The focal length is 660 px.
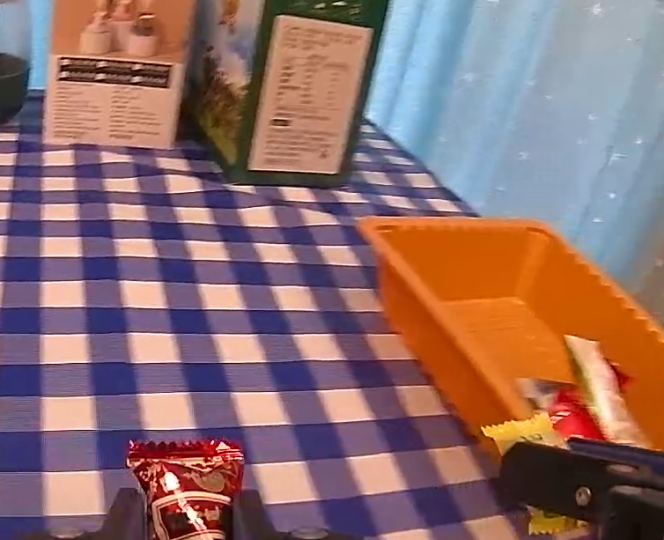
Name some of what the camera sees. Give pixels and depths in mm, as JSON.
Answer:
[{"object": "dark red patterned candy", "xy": [188, 528], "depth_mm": 133}, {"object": "green box", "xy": [298, 77], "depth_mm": 571}, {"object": "white box", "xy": [121, 51], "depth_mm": 574}]

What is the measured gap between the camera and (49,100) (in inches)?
22.72

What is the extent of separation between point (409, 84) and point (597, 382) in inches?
25.87

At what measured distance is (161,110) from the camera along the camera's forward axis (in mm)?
616

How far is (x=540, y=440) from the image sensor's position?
0.20 metres

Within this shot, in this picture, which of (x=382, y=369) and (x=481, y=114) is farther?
(x=481, y=114)

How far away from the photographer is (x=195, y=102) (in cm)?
68.2

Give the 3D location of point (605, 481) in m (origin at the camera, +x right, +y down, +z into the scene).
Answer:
(0.072, 0.051, 0.152)

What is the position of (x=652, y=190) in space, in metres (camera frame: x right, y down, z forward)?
(0.589, -0.154, 1.096)

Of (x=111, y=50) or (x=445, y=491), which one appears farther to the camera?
(x=111, y=50)

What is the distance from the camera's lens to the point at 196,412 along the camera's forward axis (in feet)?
1.16

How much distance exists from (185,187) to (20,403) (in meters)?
0.29

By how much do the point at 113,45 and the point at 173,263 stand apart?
24.7cm

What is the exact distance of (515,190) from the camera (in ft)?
3.38

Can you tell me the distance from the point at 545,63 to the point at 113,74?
641 millimetres

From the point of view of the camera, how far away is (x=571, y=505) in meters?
0.16

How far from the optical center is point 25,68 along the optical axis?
1.975ft

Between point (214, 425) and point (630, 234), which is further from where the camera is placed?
point (630, 234)
